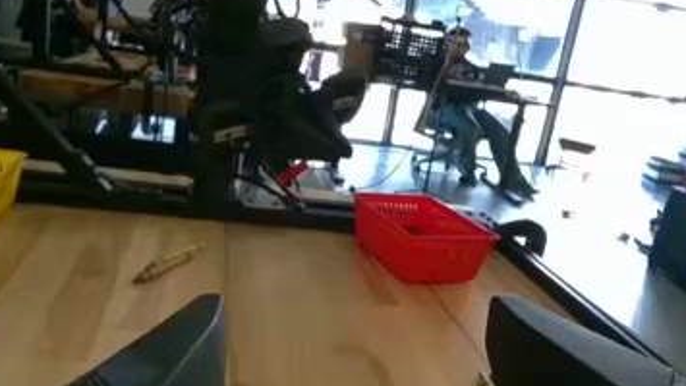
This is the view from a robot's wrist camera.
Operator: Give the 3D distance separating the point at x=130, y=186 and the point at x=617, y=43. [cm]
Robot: 436.6 cm
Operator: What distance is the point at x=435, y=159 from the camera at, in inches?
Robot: 167.0 in
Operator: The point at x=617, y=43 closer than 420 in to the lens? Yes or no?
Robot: yes
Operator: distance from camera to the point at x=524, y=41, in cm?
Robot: 441.3 cm
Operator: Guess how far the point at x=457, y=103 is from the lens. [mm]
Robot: 4199 mm
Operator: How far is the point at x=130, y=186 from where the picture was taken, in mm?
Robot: 755 mm
